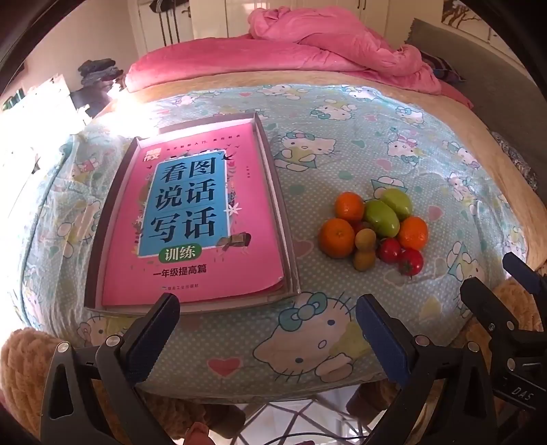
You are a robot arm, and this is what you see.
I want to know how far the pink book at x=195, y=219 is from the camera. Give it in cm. approximately 23.4 cm
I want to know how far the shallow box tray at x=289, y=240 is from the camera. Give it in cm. approximately 19.3 cm
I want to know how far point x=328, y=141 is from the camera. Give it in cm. approximately 33.0 cm
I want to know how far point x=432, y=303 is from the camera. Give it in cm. approximately 18.0 cm
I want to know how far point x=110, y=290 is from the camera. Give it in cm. approximately 18.6 cm
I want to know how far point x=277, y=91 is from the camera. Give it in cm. approximately 44.7 cm
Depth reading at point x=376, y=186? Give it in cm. approximately 27.9 cm
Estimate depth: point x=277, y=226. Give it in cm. approximately 22.8 cm
